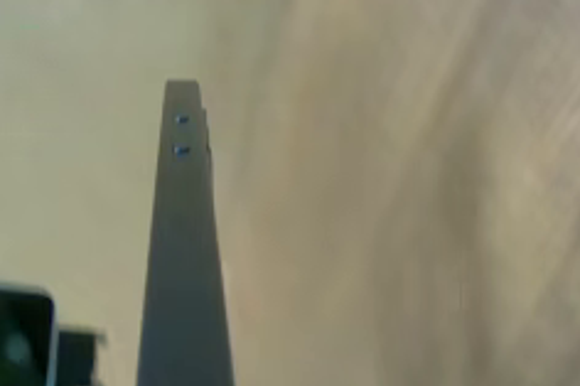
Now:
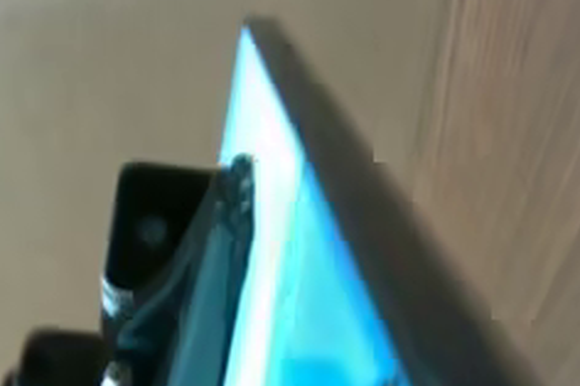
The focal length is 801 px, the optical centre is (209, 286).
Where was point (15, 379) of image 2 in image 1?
moved
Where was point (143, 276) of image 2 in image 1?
moved
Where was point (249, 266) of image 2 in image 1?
moved
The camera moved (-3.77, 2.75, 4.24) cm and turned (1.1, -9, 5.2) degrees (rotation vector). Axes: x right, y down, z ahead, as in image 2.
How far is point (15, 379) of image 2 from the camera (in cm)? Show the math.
Same point in image 1: it moved, so can't triangulate
Estimated depth: about 19.5 cm
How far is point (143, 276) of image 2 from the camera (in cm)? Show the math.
Same point in image 1: it moved, so can't triangulate
Estimated depth: about 21.5 cm
